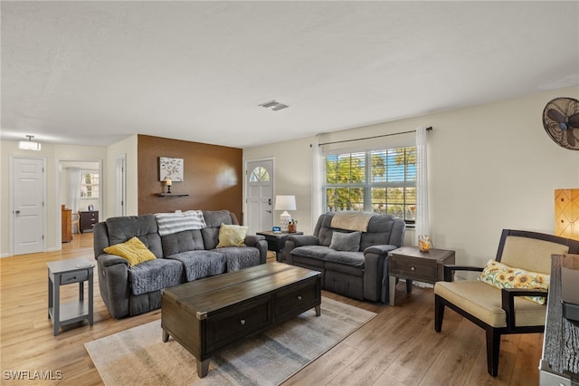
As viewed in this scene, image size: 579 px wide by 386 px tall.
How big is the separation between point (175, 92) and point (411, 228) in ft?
11.8

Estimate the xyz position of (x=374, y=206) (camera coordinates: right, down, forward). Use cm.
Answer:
(139, 22, 450)

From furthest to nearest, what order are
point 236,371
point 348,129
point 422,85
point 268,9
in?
1. point 348,129
2. point 422,85
3. point 236,371
4. point 268,9

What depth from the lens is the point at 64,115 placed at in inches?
150

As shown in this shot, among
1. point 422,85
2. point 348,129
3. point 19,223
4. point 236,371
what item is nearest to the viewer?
point 236,371

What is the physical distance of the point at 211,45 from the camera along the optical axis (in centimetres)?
202

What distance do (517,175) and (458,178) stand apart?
1.98 feet

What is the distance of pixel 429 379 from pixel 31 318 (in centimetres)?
382

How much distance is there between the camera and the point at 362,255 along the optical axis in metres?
3.59

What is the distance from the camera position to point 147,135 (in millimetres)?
5156

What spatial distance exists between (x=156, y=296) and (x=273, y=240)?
2.07m

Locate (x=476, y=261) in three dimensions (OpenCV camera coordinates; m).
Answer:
(2.35, 0.86, 3.45)

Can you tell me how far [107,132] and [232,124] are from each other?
2.47 metres

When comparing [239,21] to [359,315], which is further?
[359,315]

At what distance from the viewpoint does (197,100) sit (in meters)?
3.23

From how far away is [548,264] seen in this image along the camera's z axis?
7.47ft

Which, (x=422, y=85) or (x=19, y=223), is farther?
(x=19, y=223)

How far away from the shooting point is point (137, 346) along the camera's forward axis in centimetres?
234

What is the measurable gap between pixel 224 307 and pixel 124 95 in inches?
101

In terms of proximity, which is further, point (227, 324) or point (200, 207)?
point (200, 207)

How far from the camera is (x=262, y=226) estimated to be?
627cm

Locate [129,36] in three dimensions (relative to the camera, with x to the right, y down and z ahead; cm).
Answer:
(-110, -107, 189)

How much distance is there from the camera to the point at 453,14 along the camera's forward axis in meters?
1.69
